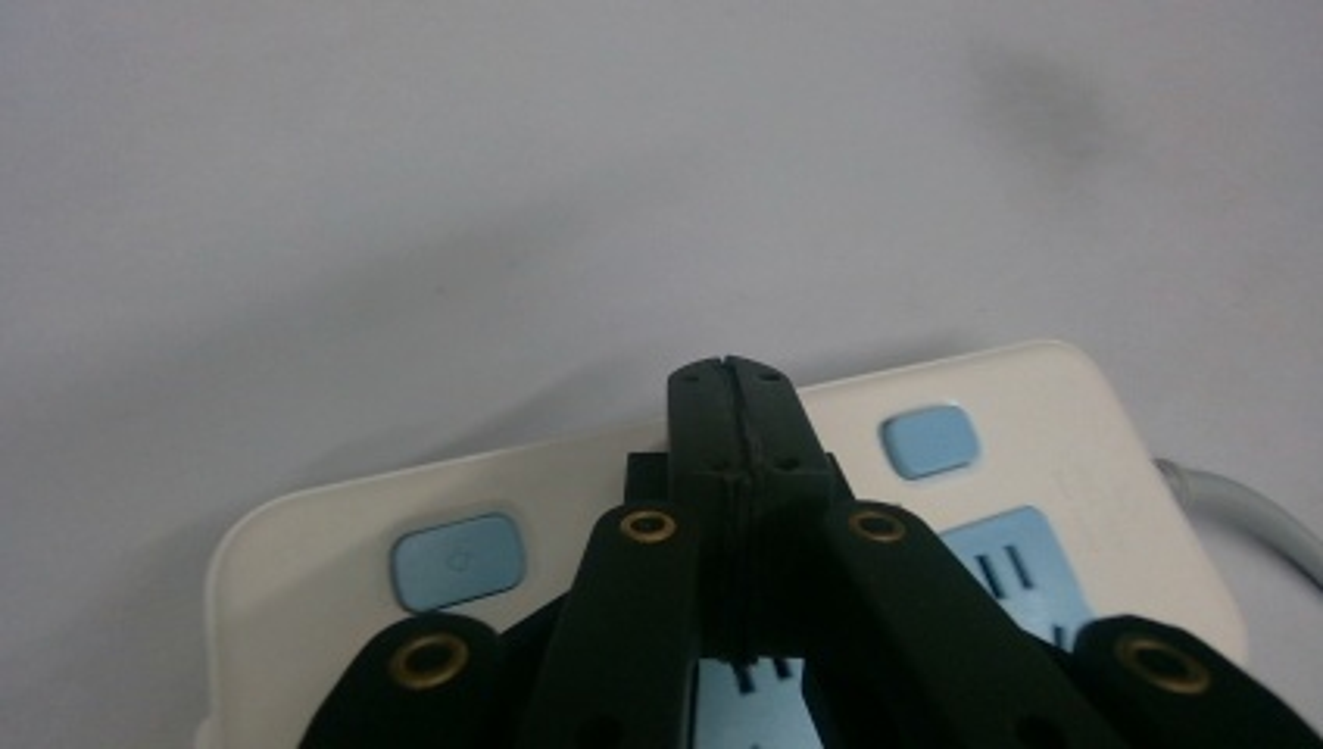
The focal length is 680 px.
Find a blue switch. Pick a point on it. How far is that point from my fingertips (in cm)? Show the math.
Where the fingertips would meet: pixel (719, 419), depth ≈ 11.4 cm
Blue switch: pixel (457, 560), depth ≈ 9.7 cm
Ahead = object depth − fingertip depth = 9.7 − 11.4 = -1.7 cm
Right of the fingertips ≈ -3.9 cm
Down from the fingertips ≈ 1.9 cm
Total distance = √(ahead² + right² + down²) = √((-1.7)² + (-3.9)² + 1.9²) = 4.7 cm
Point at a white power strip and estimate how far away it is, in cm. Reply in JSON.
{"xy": [1031, 388], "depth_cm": 13.5}
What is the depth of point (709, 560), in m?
0.079
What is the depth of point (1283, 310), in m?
0.211
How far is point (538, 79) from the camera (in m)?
0.177
